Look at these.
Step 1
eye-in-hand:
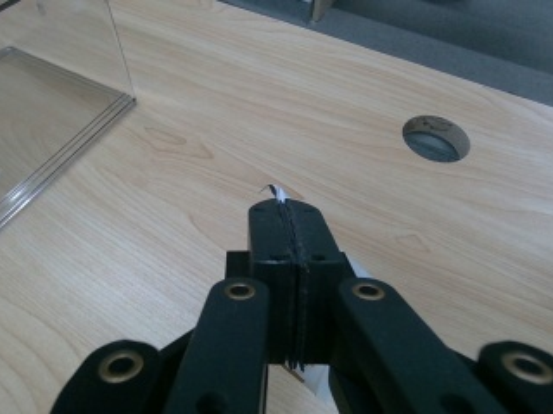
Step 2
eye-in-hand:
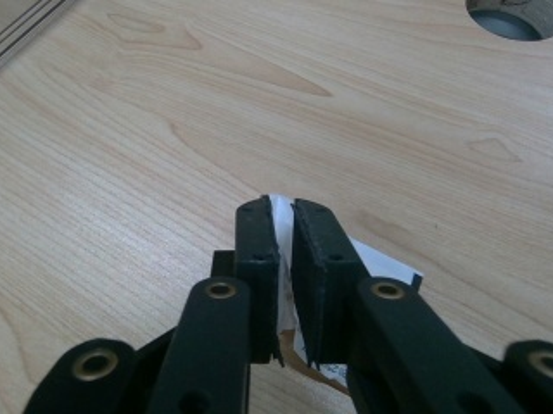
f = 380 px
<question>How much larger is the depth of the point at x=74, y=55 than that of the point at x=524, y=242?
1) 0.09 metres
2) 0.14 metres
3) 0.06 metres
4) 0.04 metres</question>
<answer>4)</answer>
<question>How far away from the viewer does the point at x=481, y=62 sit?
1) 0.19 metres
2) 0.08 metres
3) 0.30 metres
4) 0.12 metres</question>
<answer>1)</answer>
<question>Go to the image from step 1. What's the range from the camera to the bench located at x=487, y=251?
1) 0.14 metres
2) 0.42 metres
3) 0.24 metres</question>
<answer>3)</answer>
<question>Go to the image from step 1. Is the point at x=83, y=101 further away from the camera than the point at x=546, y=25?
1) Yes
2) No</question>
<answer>2)</answer>
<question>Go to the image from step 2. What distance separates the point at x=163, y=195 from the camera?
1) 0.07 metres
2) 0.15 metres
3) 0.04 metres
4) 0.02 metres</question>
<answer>2)</answer>
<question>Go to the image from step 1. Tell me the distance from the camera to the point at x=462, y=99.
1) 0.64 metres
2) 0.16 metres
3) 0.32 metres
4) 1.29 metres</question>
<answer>3)</answer>
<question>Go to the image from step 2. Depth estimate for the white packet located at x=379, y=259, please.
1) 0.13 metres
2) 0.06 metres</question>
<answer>1)</answer>
